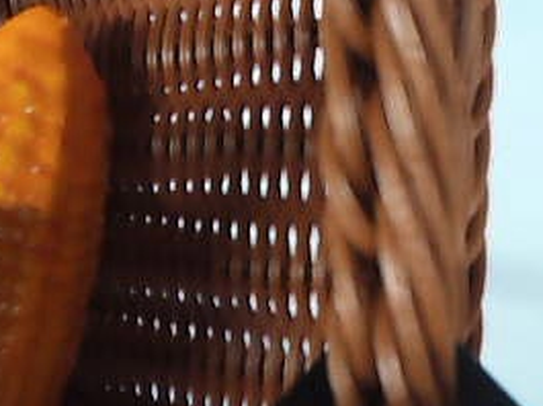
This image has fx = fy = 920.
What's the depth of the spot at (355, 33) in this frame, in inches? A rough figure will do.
4
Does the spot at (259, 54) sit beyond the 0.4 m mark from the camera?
No.
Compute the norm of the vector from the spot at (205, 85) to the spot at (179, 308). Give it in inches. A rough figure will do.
2
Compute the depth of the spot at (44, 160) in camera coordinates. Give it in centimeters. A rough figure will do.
21
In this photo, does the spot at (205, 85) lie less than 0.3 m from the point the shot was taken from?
Yes.
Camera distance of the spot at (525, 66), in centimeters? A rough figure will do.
33
